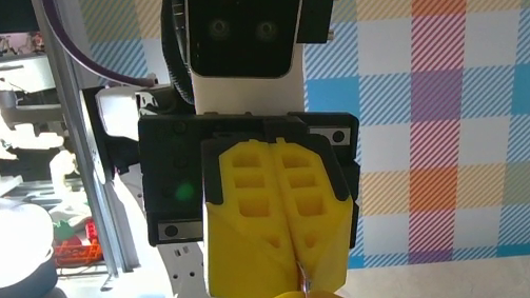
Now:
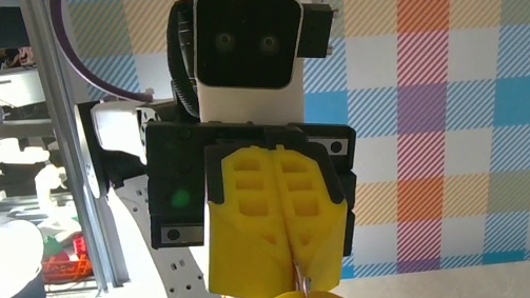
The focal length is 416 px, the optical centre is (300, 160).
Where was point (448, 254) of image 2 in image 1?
[461, 245]
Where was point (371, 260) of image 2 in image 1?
[382, 250]
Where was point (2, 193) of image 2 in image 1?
[19, 177]
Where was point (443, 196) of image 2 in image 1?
[457, 186]
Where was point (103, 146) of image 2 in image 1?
[108, 132]
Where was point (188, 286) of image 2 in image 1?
[191, 273]
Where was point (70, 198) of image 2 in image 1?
[81, 184]
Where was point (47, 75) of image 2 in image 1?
[57, 60]
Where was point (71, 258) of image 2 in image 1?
[83, 242]
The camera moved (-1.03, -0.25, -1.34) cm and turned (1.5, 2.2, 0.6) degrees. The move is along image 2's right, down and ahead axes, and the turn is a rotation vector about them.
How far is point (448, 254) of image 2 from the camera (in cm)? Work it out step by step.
Match in image 1: (461, 245)
Lens distortion: small
Corrected for the turn = (461, 245) rotated by (-1.5, -2.2, -0.6) degrees = (445, 254)
Parallax in x = 445 - 448 = -3 px, too small to triangulate
Depth: about 82.6 cm
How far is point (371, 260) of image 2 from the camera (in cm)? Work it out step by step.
Match in image 1: (382, 250)
Lens distortion: small
Corrected for the turn = (382, 250) rotated by (-1.5, -2.2, -0.6) degrees = (367, 260)
Parallax in x = 367 - 371 = -4 px, too small to triangulate
Depth: about 82.1 cm
